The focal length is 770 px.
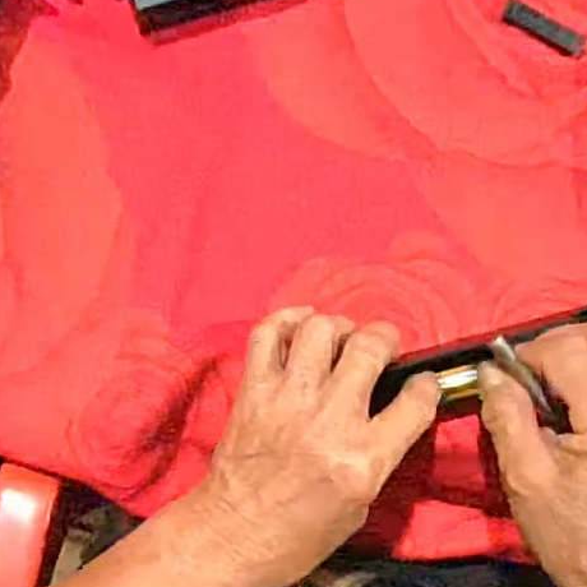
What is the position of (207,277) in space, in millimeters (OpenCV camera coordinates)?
(-40, -6, 367)

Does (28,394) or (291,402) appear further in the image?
(28,394)

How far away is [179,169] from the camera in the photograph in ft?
1.247

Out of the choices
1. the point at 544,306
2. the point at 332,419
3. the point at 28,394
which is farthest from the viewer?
the point at 544,306

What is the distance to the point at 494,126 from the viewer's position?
40.6 centimetres

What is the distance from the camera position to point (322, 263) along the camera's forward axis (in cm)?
38.1

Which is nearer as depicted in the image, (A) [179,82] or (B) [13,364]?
(B) [13,364]

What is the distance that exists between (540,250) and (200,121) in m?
0.179

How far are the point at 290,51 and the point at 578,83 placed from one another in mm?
148

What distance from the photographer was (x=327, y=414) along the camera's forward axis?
0.991 ft

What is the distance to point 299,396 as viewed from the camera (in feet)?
1.013

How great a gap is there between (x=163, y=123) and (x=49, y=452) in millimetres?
165

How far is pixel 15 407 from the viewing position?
1.132ft

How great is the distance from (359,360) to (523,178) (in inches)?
5.95

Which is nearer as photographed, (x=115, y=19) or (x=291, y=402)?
(x=291, y=402)

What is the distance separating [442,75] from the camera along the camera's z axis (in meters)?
0.406

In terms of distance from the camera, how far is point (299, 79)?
39.9cm

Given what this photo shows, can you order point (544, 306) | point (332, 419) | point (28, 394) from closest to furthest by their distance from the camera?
1. point (332, 419)
2. point (28, 394)
3. point (544, 306)

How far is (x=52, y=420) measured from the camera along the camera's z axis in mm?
344

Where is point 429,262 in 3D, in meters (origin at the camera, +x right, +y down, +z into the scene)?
(0.067, -0.013, 0.387)

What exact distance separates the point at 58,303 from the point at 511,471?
214 mm

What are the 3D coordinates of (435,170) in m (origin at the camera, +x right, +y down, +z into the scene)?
(0.070, -0.058, 0.397)
